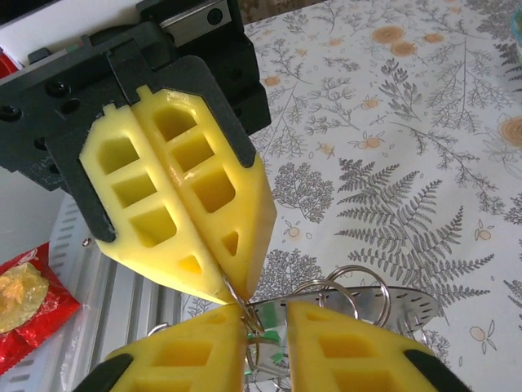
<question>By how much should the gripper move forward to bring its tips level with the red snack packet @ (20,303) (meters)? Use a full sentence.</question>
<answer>For the fingertips to be even with the red snack packet @ (20,303), the arm must advance 0.130 m.</answer>
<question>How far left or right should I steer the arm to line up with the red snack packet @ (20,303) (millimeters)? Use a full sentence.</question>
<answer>For the fingers to line up with the red snack packet @ (20,303), the hand should shift 200 mm left.</answer>
